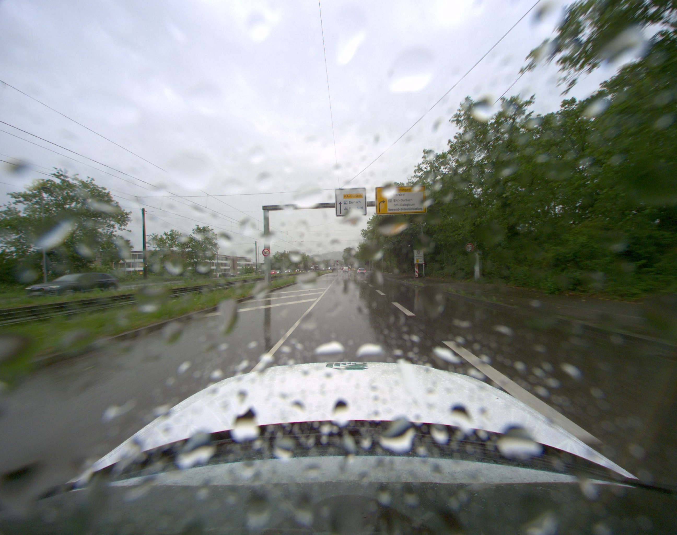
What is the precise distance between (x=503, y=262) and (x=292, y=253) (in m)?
14.4

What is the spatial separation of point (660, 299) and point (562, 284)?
10.9ft

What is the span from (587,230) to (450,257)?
13.3 metres

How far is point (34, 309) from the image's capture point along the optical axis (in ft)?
35.3

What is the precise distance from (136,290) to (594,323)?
24.1 metres

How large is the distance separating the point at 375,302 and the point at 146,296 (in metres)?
15.0

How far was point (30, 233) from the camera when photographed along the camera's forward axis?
26.5 meters

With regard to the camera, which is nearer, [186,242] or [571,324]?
[571,324]

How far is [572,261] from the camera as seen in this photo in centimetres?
1124

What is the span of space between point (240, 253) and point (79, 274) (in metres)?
29.6

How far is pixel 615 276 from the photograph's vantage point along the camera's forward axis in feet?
31.5

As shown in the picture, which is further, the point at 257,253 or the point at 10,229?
the point at 10,229

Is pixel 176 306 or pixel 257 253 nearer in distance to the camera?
pixel 176 306

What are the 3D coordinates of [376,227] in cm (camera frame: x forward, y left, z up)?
(1869, -243, 281)

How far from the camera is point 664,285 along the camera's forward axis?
8.31 meters

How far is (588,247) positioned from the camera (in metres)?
10.8

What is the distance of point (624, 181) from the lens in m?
12.6

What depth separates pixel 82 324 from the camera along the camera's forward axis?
6.28m

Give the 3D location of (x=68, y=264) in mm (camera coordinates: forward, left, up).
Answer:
(29094, 31587, 177)

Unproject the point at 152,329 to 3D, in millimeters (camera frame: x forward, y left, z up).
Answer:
(6357, 4785, -1577)

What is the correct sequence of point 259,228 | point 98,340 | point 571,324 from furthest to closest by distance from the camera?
point 259,228, point 571,324, point 98,340

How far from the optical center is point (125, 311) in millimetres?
7850

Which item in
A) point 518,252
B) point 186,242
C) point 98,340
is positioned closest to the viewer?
point 98,340
